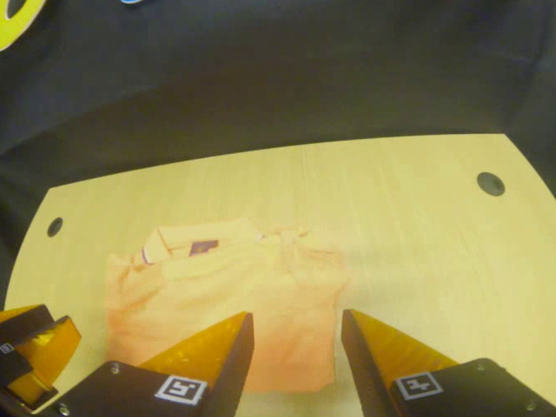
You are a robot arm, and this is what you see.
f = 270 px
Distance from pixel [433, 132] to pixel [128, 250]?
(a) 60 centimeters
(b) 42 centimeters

(a) 60 centimeters

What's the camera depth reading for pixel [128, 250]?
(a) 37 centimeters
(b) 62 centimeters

(a) 37 centimeters

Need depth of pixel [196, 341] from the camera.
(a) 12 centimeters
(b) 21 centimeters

(a) 12 centimeters

